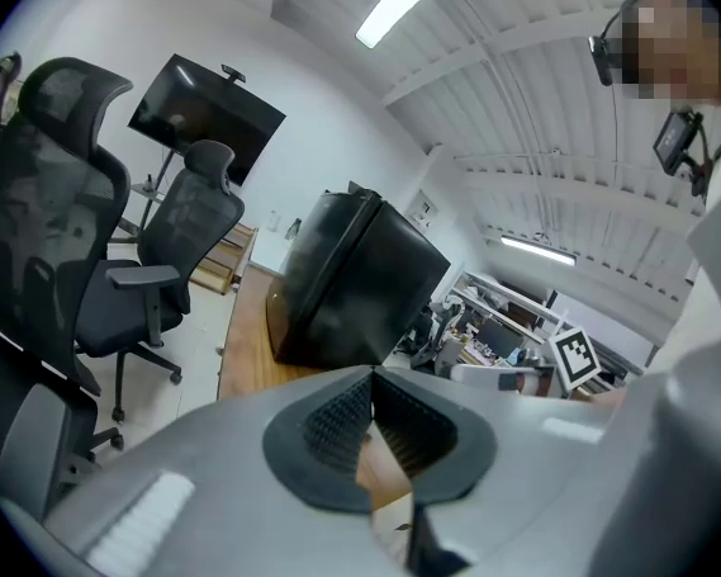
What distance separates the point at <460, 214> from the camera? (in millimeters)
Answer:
2757 mm
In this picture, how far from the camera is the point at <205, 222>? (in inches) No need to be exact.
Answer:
25 in
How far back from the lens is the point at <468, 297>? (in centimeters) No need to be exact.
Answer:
317 cm
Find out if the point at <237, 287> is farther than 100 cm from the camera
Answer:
yep
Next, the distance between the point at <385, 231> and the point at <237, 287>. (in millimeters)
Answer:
1957 mm
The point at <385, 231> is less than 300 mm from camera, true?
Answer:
nope
